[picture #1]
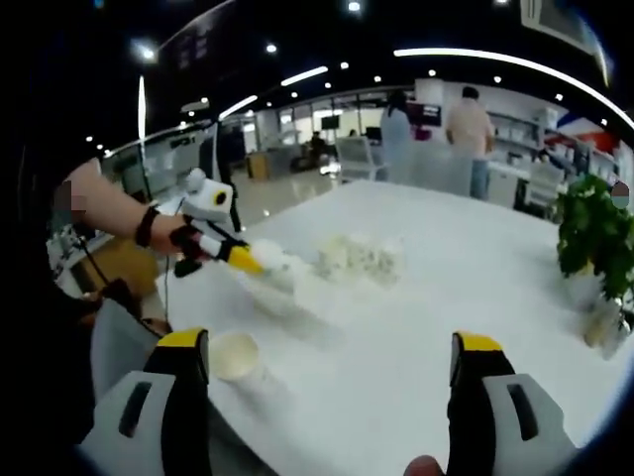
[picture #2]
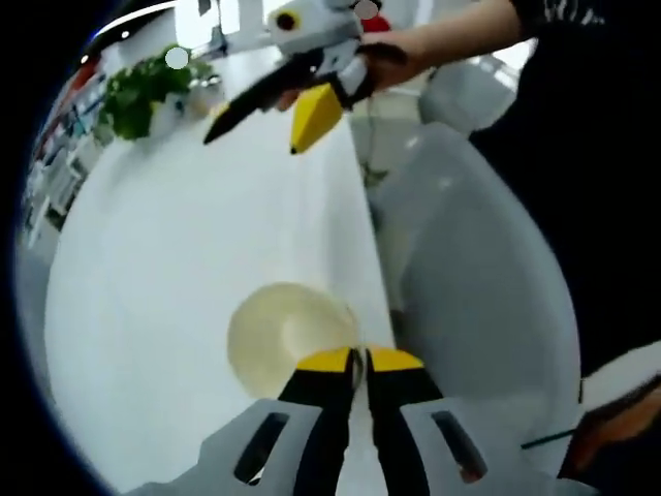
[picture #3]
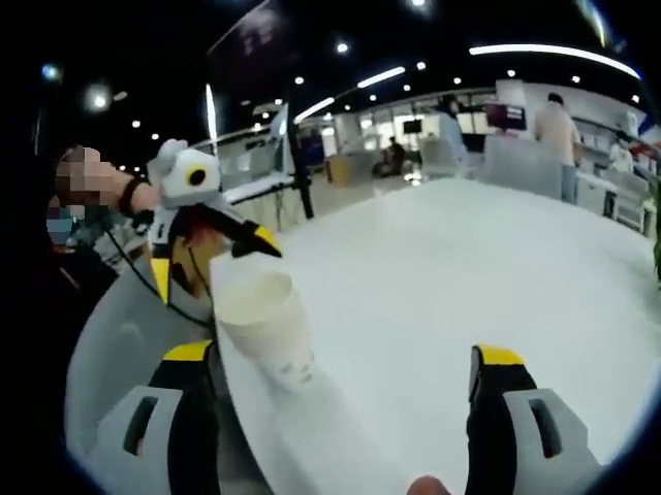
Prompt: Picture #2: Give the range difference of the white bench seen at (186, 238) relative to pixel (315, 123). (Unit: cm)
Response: 16.2 centimeters

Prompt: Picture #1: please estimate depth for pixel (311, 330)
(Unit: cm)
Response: 34.4 centimeters

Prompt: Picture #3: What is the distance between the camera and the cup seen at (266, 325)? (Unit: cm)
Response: 14.5 centimeters

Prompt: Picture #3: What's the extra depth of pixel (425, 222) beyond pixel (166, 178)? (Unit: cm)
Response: 36.6 centimeters

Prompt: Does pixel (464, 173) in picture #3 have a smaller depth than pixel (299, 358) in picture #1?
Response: no

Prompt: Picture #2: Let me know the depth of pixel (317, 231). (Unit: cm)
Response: 29.5 centimeters

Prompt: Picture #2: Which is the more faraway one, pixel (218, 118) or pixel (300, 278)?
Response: pixel (300, 278)

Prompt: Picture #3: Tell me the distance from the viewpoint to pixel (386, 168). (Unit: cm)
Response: 512.7 centimeters

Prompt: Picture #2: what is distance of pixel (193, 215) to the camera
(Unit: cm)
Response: 29.0 centimeters

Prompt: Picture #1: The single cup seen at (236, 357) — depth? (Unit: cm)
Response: 20.1 centimeters

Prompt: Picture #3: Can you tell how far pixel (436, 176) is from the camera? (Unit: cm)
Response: 201.0 centimeters

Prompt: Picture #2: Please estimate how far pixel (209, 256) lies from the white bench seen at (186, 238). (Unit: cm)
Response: 6.7 centimeters

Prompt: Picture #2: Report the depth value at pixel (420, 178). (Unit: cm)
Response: 24.5 centimeters

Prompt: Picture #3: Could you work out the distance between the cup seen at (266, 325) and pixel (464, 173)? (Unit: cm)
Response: 223.5 centimeters

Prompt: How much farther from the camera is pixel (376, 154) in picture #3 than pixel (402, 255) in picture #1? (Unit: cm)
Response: 459.6 centimeters

